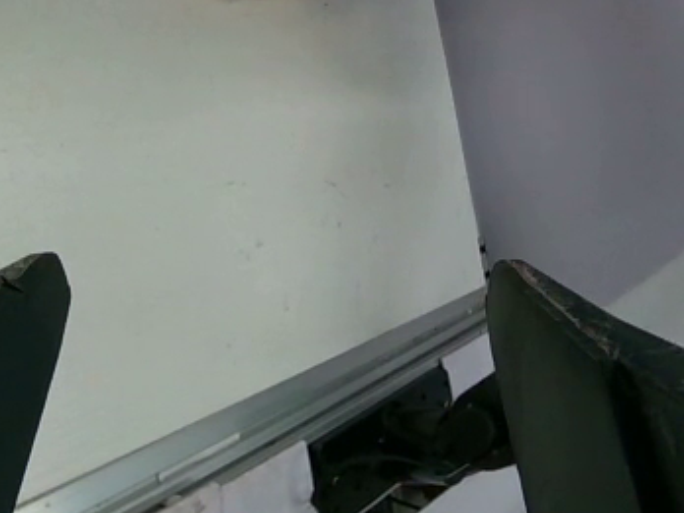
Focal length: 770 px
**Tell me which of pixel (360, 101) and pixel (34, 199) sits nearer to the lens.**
Pixel (34, 199).

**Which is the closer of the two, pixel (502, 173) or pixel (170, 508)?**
Pixel (170, 508).

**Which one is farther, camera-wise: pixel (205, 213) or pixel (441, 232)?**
Pixel (441, 232).

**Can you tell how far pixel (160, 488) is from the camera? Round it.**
51 cm.

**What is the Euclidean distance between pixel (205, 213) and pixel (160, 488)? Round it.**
19 cm.

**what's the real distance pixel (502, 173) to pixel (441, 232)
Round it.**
13 cm.

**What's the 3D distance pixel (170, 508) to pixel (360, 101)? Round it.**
39 cm.

